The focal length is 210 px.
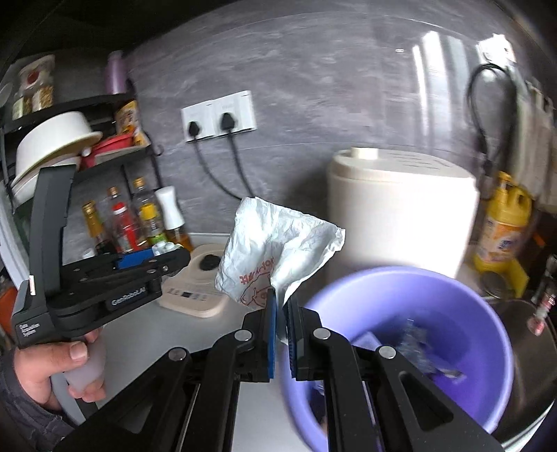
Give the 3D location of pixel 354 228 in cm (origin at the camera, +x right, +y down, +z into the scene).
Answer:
(8.3, -1.0, 22.5)

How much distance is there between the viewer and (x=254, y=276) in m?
0.137

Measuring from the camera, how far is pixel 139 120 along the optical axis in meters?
0.409

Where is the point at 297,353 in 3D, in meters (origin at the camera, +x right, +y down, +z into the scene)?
(0.007, 0.043, 0.071)

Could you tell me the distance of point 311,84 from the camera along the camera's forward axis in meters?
0.326

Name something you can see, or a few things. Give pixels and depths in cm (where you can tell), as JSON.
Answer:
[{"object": "crumpled white plastic bag", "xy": [275, 250], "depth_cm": 13.6}, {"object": "purple basin", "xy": [487, 313]}, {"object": "yellow jug", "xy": [504, 222]}, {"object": "cream appliance", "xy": [400, 215], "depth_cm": 19.0}, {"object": "black rack", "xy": [111, 164], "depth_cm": 33.8}]

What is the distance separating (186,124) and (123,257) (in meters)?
0.380

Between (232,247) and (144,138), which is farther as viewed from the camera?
(144,138)

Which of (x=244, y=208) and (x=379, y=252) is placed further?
(x=379, y=252)

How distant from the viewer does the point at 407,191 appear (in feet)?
0.577

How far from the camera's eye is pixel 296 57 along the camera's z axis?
0.987 ft

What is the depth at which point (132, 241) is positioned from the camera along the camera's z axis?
41.9 cm

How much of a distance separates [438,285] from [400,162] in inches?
6.00

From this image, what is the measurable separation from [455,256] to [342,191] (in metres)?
0.167

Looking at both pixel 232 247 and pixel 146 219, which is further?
pixel 146 219

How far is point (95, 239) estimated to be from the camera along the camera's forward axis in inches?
14.62

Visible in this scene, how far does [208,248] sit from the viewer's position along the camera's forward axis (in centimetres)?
54.5

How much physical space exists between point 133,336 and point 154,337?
58 millimetres
